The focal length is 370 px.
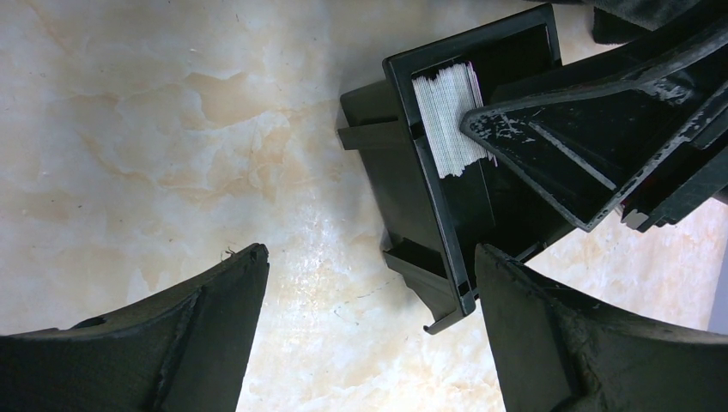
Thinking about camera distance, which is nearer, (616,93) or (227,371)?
(227,371)

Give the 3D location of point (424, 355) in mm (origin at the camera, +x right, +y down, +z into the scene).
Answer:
(44, 122, 300)

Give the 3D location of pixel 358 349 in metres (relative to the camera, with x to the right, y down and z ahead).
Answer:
(-0.009, 0.104, 0.267)

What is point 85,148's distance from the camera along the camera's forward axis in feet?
0.575

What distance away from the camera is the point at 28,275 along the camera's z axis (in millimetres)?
170

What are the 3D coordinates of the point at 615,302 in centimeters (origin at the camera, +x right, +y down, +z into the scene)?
(29.5, 11.7, 44.2)

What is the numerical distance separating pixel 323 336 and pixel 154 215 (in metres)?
0.131

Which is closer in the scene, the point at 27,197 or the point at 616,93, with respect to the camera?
the point at 616,93

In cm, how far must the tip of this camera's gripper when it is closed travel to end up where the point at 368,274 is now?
11.8

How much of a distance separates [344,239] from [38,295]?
0.528 feet

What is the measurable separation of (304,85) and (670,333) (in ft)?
0.683

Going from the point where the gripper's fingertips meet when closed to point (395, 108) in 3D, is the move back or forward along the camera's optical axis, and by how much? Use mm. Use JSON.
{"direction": "forward", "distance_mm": 34}

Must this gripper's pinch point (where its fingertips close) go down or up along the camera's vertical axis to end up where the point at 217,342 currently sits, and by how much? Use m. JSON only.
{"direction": "down", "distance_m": 0.018}

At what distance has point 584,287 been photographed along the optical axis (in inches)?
15.93

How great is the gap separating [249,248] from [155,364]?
2.64 inches

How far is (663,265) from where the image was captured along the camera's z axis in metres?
0.494

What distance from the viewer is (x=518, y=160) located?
0.601 feet

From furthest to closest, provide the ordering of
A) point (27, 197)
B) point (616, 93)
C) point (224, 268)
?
1. point (27, 197)
2. point (616, 93)
3. point (224, 268)

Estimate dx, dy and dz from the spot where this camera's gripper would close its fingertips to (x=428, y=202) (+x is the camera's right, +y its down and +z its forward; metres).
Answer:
(0.030, -0.021, 0.040)

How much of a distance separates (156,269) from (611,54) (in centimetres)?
25.9

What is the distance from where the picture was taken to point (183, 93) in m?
0.194

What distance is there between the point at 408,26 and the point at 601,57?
125mm

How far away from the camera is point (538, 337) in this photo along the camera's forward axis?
9.2 centimetres

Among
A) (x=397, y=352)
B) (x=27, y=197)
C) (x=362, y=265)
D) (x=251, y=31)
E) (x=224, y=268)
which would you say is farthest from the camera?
(x=397, y=352)

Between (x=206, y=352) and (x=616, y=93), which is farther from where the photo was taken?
(x=616, y=93)

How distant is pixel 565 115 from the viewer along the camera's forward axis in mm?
161

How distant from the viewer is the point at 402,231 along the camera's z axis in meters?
0.246
